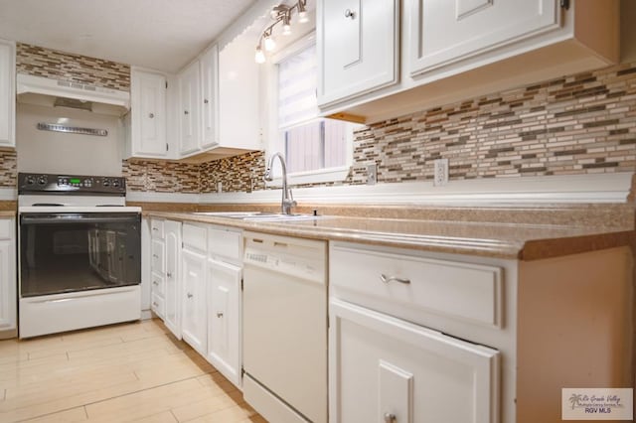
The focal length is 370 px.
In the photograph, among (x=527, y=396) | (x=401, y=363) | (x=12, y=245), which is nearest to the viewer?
(x=527, y=396)

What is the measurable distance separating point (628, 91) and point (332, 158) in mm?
1517

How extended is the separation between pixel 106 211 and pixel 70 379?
1.27 meters

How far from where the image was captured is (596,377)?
0.94 meters

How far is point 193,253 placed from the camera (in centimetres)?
222

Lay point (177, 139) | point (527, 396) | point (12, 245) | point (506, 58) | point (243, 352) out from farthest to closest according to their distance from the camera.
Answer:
point (177, 139) > point (12, 245) > point (243, 352) > point (506, 58) > point (527, 396)

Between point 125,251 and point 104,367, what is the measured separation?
1027mm

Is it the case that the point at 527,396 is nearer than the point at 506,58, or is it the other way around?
the point at 527,396

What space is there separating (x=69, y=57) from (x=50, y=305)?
2.03 m

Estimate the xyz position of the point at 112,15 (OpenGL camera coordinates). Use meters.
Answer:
(-1.36, 1.30, -2.47)

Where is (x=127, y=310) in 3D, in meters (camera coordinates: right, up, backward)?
(-1.50, -0.78, -2.96)

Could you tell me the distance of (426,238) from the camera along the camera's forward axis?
0.87m

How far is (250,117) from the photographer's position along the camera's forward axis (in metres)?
2.91

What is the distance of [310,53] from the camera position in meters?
2.55

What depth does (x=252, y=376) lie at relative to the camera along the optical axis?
5.26 feet

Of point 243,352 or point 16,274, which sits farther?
point 16,274

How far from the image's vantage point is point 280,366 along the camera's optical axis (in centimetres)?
141

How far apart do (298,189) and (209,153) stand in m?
1.06

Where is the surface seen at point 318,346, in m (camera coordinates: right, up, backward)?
(0.00, -0.44, -1.22)

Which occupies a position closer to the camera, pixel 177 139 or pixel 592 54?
pixel 592 54

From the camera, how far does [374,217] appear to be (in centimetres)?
185

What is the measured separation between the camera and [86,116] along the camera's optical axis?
3.39 m

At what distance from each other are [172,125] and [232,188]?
87cm
